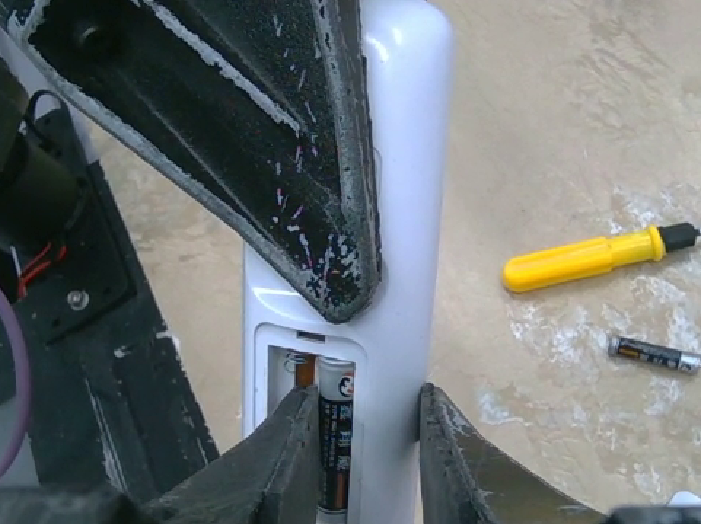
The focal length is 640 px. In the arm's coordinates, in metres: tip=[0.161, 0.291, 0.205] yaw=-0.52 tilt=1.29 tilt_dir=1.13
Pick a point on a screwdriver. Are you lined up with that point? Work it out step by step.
Screwdriver: pixel (585, 259)
Spot straight below the gripper: (372, 402)
Gap right in the image ≈ 0.066 m
Gap up in the image ≈ 0.117 m
Image right, in the arm's axes = (cos(yaw), sin(yaw)) = (cos(-0.52), sin(-0.52)) = (0.868, -0.497)
Image up, in the arm's axes = (-sin(yaw), cos(yaw)) = (0.497, 0.868)
Move = gap right × image right + gap up × image up = 0.066 × (0.868, -0.497) + 0.117 × (0.497, 0.868) = (0.115, 0.069) m
Goal = tip + move = (0.161, 0.291) + (0.115, 0.069) = (0.276, 0.360) m
Distance to move = √(0.115² + 0.069²) = 0.134 m
Lined up (within 0.02 m)? 0.134 ≥ 0.02, so no
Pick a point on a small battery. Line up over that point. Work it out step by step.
Small battery: pixel (662, 355)
Spot straight below the gripper: (372, 402)
Gap right in the image ≈ 0.095 m
Gap up in the image ≈ 0.065 m
Image right, in the arm's axes = (cos(yaw), sin(yaw)) = (cos(-0.52), sin(-0.52)) = (0.868, -0.497)
Image up, in the arm's axes = (-sin(yaw), cos(yaw)) = (0.497, 0.868)
Move = gap right × image right + gap up × image up = 0.095 × (0.868, -0.497) + 0.065 × (0.497, 0.868) = (0.115, 0.009) m
Goal = tip + move = (0.161, 0.291) + (0.115, 0.009) = (0.276, 0.300) m
Distance to move = √(0.115² + 0.009²) = 0.115 m
Lined up before moving (within 0.02 m)? 0.115 ≥ 0.02, so no
